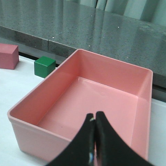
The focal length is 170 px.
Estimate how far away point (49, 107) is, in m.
0.429
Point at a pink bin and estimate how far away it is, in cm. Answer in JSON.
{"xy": [88, 97], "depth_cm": 50.0}
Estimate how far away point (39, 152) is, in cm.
31.5
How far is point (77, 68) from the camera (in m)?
0.546
